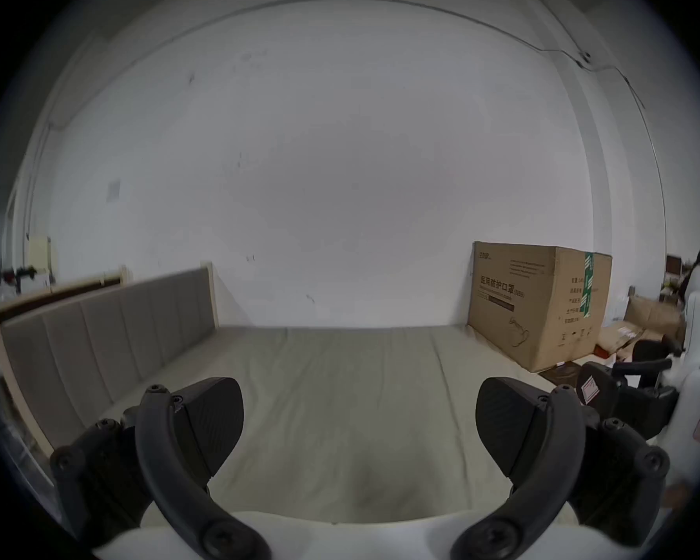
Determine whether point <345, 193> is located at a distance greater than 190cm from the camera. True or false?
false
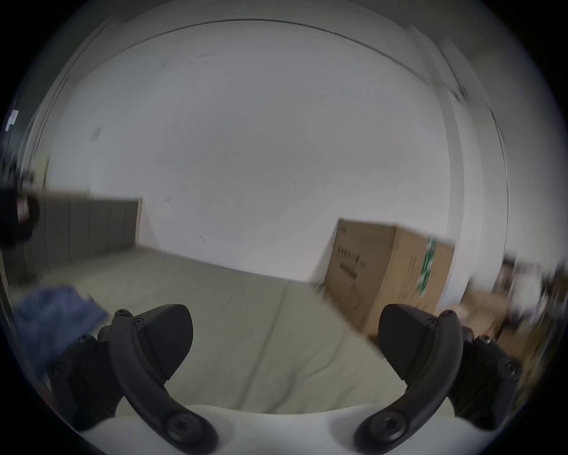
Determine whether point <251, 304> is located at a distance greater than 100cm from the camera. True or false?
false
